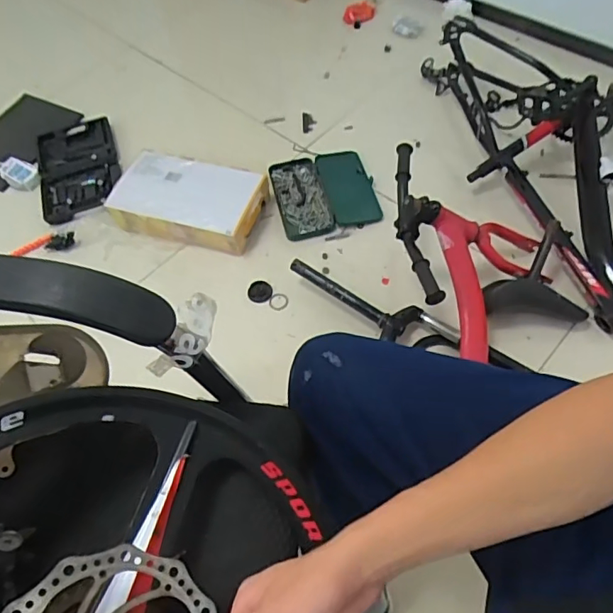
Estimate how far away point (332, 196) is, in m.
1.289
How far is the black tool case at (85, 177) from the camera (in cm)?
140.1
